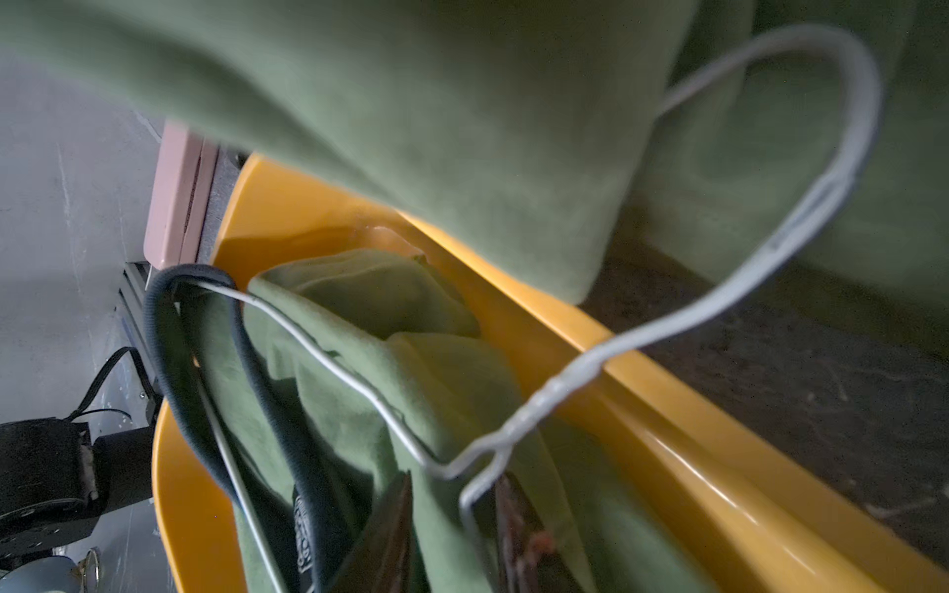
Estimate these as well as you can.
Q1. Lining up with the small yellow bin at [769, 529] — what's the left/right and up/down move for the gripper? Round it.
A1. 10 centimeters to the right, 2 centimeters down.

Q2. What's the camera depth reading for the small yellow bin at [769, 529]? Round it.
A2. Approximately 11 centimeters.

